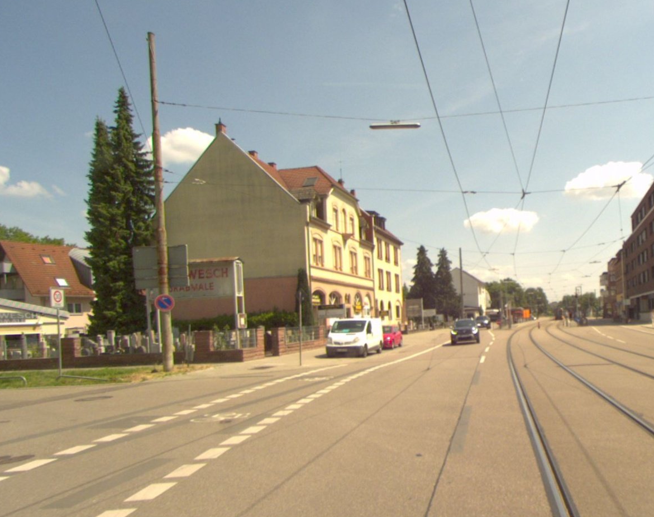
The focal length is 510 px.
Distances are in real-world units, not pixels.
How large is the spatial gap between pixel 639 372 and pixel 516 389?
13.4 feet

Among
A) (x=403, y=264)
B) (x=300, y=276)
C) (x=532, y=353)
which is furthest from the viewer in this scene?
(x=403, y=264)

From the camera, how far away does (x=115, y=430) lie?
9841 millimetres

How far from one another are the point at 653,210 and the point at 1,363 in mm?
64203

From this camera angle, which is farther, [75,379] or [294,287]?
[294,287]

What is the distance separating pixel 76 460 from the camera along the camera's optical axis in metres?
7.65

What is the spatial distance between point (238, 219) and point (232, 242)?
1.73m

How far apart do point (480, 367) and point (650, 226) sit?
5809cm

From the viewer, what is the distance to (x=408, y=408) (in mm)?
9303

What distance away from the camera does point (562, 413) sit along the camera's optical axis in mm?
7644

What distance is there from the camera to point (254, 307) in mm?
40322

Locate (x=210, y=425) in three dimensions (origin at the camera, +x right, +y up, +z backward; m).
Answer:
(-1.88, -2.91, -9.39)

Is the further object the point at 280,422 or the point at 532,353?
the point at 532,353

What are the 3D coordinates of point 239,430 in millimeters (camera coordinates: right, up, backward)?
(-1316, -2807, -8701)

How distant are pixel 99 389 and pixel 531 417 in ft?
45.7

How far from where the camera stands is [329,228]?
43.2 meters

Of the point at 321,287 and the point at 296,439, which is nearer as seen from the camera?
the point at 296,439

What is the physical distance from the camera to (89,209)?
4368 cm

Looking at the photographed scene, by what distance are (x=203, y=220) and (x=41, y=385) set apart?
2466cm

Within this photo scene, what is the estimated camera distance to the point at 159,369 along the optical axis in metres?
21.9

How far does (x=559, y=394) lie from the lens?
9610 mm

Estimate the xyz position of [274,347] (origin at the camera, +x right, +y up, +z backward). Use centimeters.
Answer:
(-257, -501, -2977)

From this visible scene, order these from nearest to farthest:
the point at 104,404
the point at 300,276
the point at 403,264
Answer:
the point at 104,404 < the point at 300,276 < the point at 403,264
